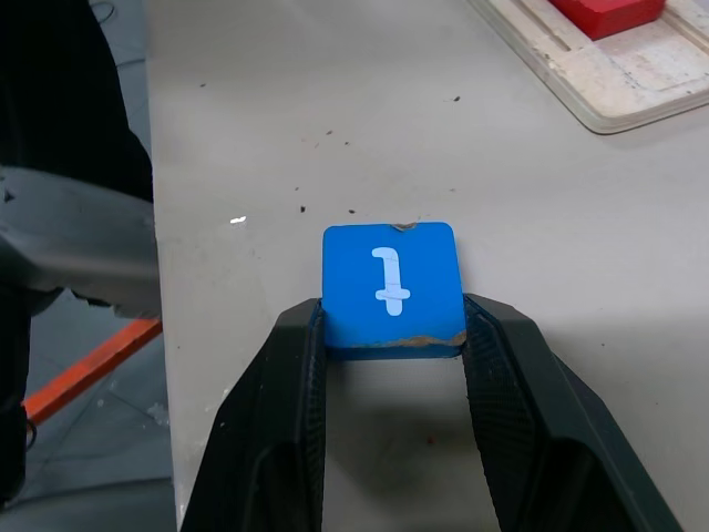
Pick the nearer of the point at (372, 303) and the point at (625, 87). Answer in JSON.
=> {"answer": "point at (372, 303)"}
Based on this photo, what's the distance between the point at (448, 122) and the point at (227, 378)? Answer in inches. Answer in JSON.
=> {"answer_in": 3.8}
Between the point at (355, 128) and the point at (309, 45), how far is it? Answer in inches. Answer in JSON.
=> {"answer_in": 1.9}
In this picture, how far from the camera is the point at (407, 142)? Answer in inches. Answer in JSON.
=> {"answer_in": 5.2}
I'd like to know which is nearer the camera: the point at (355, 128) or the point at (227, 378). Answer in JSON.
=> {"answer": "point at (227, 378)"}
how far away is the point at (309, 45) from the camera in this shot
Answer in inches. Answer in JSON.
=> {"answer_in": 6.3}
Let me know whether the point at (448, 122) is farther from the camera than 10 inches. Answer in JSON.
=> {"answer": false}
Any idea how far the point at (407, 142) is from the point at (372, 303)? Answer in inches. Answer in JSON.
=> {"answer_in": 2.4}
